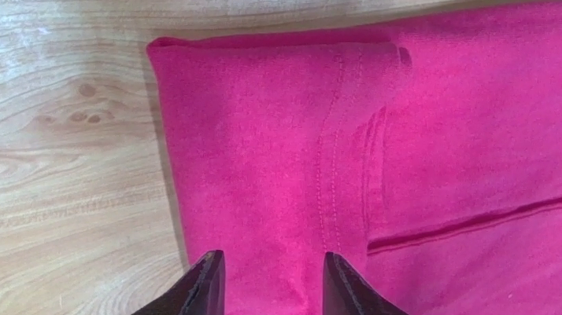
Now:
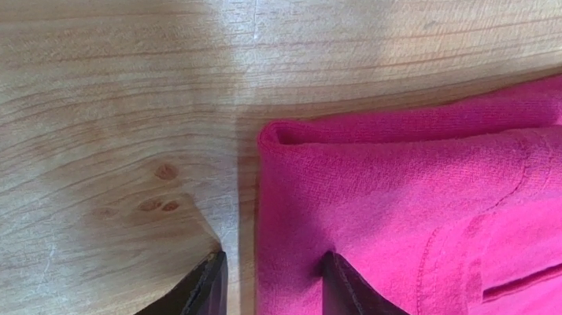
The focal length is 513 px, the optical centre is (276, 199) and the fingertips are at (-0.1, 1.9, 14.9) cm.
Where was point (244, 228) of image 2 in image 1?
[157, 145]
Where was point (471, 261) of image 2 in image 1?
[368, 190]
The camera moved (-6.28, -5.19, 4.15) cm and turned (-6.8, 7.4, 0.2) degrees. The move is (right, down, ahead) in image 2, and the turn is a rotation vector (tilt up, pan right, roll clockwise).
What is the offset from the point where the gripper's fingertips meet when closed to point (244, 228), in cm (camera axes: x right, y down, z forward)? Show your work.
Match in image 1: (157, 145)
Lens distortion: small
Without the rotation = (157, 145) rotated by (6.8, -7.4, -0.2) degrees = (81, 79)
Parallax in x = 81 - 244 = -163 px
Pixels from centre = 81 - 276 = -195 px
Depth = (focal length × move right - pixels from centre × move ahead) / parallax = (513 × (-6.28) - (-195) × 4.15) / (-163) = (-3221.64 - (-809.25)) / (-163) = -2412.39 / (-163) = 14.8 cm
Right of the camera = (x - centre x) × depth / focal length = (244 - 276) × 14.8 / 513 = -0.9 cm
Down from the camera = (y - centre y) × depth / focal length = (228 - 199) × 14.8 / 513 = 0.8 cm
From the fingertips = (right, down, depth) - fingertips = (-0.9, 0.8, 14.8) - (-0.1, 1.9, 14.9) = (-0.8, -1.1, -0.1) cm
Between the fingers? maybe
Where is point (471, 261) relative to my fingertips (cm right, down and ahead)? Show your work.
Match in image 1: (368, 190)
Lens distortion: small
Without the rotation = (368, 190) rotated by (6.8, -7.4, -0.2) degrees = (301, 129)
Parallax in x = 301 - 471 = -170 px
Pixels from centre = 301 - 276 = 25 px
Depth = (focal length × move right - pixels from centre × move ahead) / parallax = (513 × (-6.28) - 25 × 4.15) / (-170) = (-3221.64 - 103.75) / (-170) = -3325.39 / (-170) = 19.6 cm
Right of the camera = (x - centre x) × depth / focal length = (471 - 276) × 19.6 / 513 = 7.5 cm
Down from the camera = (y - centre y) × depth / focal length = (261 - 199) × 19.6 / 513 = 2.4 cm
From the fingertips = (right, down, depth) - fingertips = (7.5, 2.4, 19.6) - (-0.1, 1.9, 14.9) = (7.6, 0.5, 4.7) cm
Between the fingers? no
